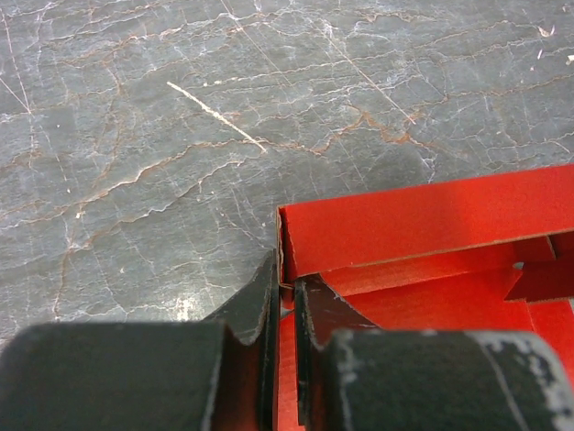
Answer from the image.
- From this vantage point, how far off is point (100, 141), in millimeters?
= 193
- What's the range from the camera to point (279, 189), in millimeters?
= 194
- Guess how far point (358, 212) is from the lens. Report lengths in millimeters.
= 111
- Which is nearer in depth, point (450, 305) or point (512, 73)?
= point (450, 305)
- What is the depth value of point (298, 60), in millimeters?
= 212
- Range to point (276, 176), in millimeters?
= 196
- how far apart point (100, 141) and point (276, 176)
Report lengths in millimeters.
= 96
